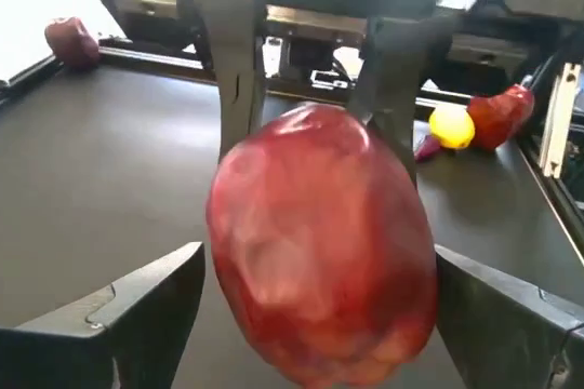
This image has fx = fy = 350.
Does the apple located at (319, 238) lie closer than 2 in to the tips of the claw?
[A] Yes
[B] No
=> A
